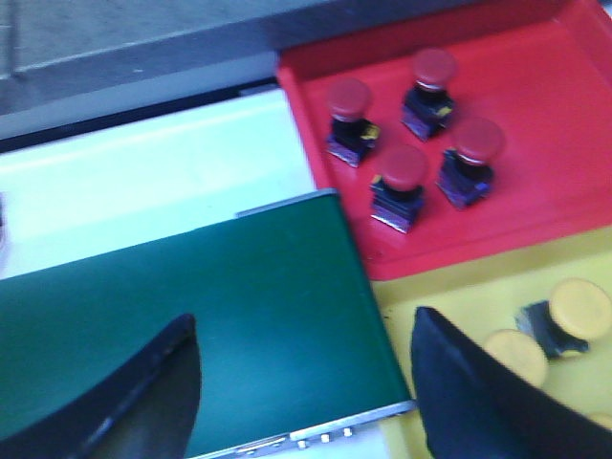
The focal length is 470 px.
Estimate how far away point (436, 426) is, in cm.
9.7
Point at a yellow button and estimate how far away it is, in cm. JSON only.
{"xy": [580, 306], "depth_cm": 29.3}
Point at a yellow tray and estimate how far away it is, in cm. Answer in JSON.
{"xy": [479, 294], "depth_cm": 37.3}
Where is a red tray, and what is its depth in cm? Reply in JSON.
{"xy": [534, 57], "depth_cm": 47.6}
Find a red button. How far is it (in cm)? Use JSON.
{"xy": [404, 166], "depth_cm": 34.1}
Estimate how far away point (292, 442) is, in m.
0.285
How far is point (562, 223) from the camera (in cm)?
36.4
